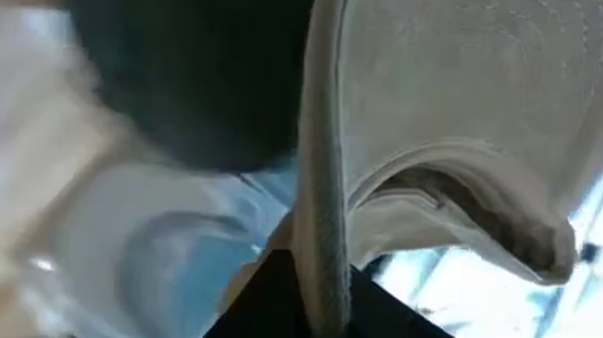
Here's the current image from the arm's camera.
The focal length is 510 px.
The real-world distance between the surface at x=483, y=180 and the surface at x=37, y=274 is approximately 35.2 cm.
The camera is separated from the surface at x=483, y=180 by 15.7 cm.
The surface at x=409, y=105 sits 14.4 cm from the camera.
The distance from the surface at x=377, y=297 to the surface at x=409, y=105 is 7.5 cm.
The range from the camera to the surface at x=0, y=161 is 26.8 cm.
